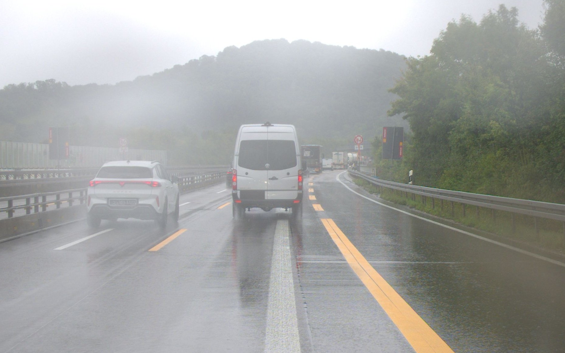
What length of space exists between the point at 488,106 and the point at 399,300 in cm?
3699

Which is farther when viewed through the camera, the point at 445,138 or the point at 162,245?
the point at 445,138

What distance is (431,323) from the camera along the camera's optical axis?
34.0ft

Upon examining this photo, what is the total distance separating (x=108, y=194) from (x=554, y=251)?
977cm

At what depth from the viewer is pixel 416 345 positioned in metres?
8.86

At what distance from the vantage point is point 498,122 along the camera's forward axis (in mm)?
44775

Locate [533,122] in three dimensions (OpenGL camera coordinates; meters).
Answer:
(9.10, 1.95, -37.96)

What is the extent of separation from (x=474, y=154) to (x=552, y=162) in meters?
18.8

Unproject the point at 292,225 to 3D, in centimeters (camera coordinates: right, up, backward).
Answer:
(25, -120, -2590)

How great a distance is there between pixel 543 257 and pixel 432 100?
4528 cm

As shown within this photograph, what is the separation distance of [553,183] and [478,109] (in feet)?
42.0

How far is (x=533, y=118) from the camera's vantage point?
3818cm

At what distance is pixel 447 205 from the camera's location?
3285 cm

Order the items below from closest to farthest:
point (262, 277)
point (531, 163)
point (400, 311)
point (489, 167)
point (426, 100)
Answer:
point (400, 311)
point (262, 277)
point (531, 163)
point (489, 167)
point (426, 100)

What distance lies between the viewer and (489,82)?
45.9m

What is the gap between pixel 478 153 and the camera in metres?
48.5

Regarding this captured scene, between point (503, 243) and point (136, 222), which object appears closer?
point (503, 243)

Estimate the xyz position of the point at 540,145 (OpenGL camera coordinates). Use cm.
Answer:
(897, 106, -3641)

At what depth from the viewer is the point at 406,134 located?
63685 mm

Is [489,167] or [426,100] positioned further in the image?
[426,100]

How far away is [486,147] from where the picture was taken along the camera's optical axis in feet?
156

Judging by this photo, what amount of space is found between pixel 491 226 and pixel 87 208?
9.55 meters

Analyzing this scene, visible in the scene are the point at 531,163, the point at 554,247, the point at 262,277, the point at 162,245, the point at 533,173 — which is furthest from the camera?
the point at 531,163
